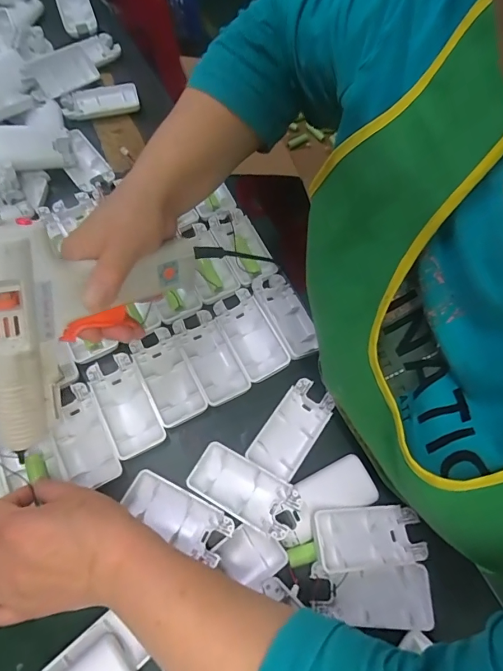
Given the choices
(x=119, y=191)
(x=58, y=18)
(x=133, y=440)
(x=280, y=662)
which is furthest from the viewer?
(x=58, y=18)

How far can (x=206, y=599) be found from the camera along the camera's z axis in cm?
25.2

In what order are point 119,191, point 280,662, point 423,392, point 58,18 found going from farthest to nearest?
point 58,18
point 119,191
point 423,392
point 280,662

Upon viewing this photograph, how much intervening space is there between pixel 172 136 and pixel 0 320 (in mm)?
188

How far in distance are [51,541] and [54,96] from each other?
1.731ft

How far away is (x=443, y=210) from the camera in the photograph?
0.23 m

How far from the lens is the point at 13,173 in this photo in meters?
0.45

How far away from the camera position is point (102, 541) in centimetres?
27.6

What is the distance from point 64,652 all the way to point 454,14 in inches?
18.73

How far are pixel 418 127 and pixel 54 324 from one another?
0.891ft

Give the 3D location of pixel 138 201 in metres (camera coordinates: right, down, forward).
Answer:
(-0.083, -0.098, 0.305)

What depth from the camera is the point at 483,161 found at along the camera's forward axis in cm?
20.6

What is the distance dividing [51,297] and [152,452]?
0.548 ft

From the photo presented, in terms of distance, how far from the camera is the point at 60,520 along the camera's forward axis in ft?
0.92

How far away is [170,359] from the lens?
414 millimetres

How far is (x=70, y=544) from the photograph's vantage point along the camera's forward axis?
0.28 metres

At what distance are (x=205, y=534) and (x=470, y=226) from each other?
0.981ft

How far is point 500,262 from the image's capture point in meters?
0.21

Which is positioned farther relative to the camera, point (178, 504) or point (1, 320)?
point (178, 504)

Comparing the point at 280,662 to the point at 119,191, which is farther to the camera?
the point at 119,191

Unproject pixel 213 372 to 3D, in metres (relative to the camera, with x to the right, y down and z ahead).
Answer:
(-0.038, 0.037, 0.414)

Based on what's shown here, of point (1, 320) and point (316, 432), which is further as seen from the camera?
point (316, 432)

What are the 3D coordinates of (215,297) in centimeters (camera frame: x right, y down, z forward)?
(-3.8, -3.9, 43.4)
